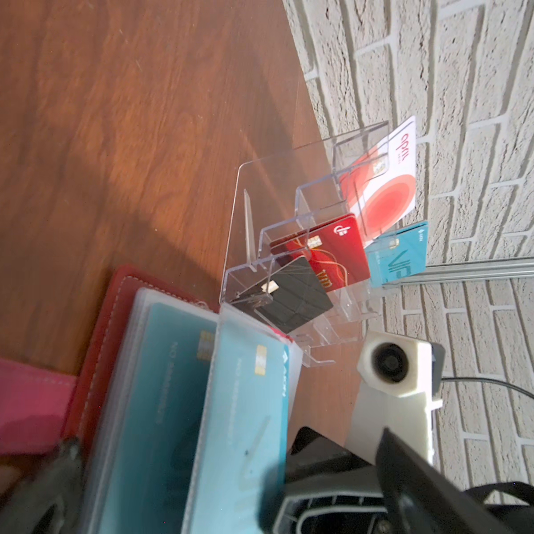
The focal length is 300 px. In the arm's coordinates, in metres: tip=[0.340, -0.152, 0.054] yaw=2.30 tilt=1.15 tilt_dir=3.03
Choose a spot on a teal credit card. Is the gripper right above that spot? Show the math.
Teal credit card: pixel (241, 406)
Going straight down, the gripper lands at: (227, 451)
Error right in the picture ≈ 0.006 m
Error up in the picture ≈ 0.012 m
Picture right, in the arm's axes = (cos(yaw), sin(yaw)) = (cos(2.30), sin(2.30)) = (-0.666, 0.746)
Picture up, in the arm's axes = (-sin(yaw), cos(yaw)) = (-0.746, -0.666)
Move = error right × picture right + error up × picture up = 0.006 × (-0.666, 0.746) + 0.012 × (-0.746, -0.666) = (-0.013, -0.004) m
Target = tip + move = (0.340, -0.152) + (-0.013, -0.004) = (0.327, -0.156) m
Length of the move = √((-0.013)² + (-0.004)²) = 0.014 m
Lined up (within 0.02 m)? 0.014 < 0.02, so yes
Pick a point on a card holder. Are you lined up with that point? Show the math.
Card holder: pixel (108, 357)
Going straight down, the gripper lands at: (227, 451)
Error right in the picture ≈ -0.014 m
Error up in the picture ≈ 0.028 m
Picture right, in the arm's axes = (cos(yaw), sin(yaw)) = (cos(2.30), sin(2.30)) = (-0.666, 0.746)
Picture up, in the arm's axes = (-sin(yaw), cos(yaw)) = (-0.746, -0.666)
Move = error right × picture right + error up × picture up = -0.014 × (-0.666, 0.746) + 0.028 × (-0.746, -0.666) = (-0.012, -0.029) m
Target = tip + move = (0.340, -0.152) + (-0.012, -0.029) = (0.328, -0.181) m
Length of the move = √((-0.012)² + (-0.029)²) = 0.031 m
Lined up (within 0.02 m)? 0.031 ≥ 0.02, so no
